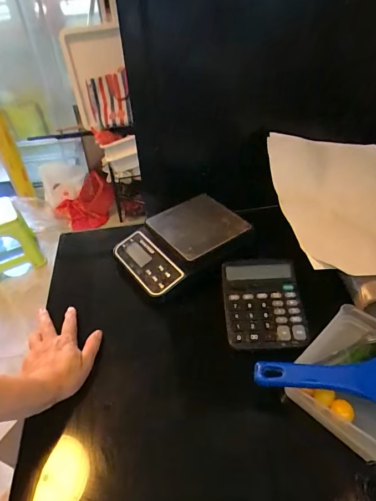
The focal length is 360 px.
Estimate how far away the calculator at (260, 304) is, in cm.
54.4
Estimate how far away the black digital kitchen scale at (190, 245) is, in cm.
63.4
